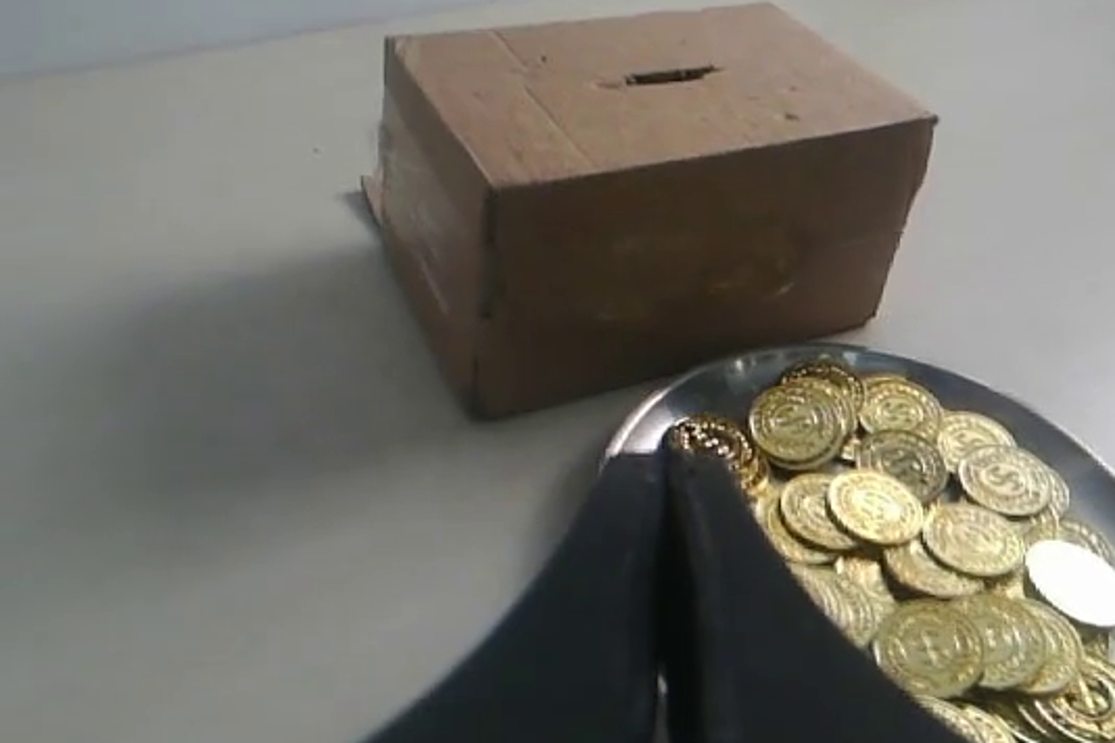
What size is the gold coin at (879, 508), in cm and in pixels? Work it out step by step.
Actual span ~ 3.5 cm
Edge pixels: (827, 491), (922, 523)
Span in pixels = sqrt((922 - 827)**2 + (523 - 491)**2) = 100 px
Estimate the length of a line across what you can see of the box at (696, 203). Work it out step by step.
Actual span ~ 23.6 cm
Edge pixels: (382, 232), (919, 183)
Span in pixels = sqrt((919 - 382)**2 + (232 - 183)**2) = 539 px
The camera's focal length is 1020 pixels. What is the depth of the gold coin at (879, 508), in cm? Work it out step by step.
Depth = focal length * actual span / span in pixels = 1020 * 3.5 / 100 = 35.7 cm
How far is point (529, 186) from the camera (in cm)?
34.3
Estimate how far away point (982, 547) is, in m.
0.36
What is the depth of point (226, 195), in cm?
51.1
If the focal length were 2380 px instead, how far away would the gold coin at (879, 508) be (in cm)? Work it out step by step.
Depth = focal length * actual span / span in pixels = 2380 * 3.5 / 100 = 83.3 cm
